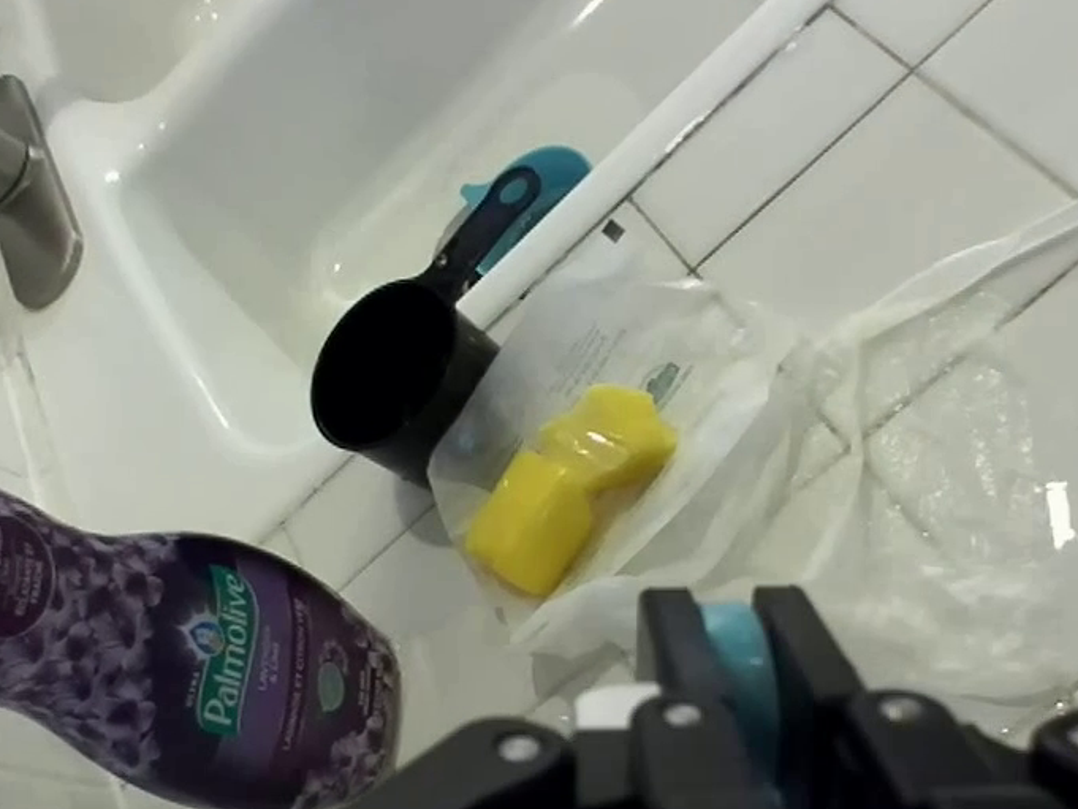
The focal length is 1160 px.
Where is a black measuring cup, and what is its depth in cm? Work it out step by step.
Pixel: (407, 355)
Endpoints: (353, 452), (506, 171)
Apparent size = sqrt((506 - 353)**2 + (452 - 171)**2) = 320 px
Actual size ~ 13.2 cm
Depth = focal length * actual size / apparent size = 1160 * 13.2 / 320 = 47.9 cm
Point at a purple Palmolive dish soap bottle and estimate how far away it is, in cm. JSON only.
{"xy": [162, 645], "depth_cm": 39.1}
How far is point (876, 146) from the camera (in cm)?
45.0
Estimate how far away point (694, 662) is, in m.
0.144
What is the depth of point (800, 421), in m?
0.424
